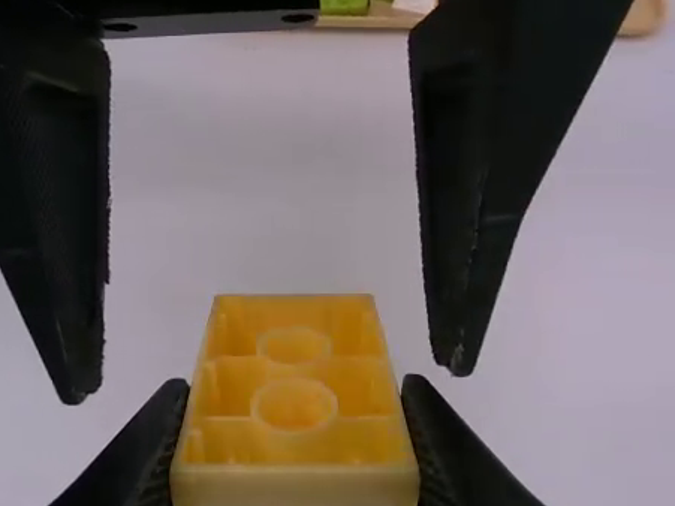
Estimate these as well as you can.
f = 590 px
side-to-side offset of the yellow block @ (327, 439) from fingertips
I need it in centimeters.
With respect to the gripper tips, the lateral displacement of the yellow block @ (327, 439) is 0.4 cm right.

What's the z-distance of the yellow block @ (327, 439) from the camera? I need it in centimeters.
The yellow block @ (327, 439) has a depth from the camera of 8.1 cm.

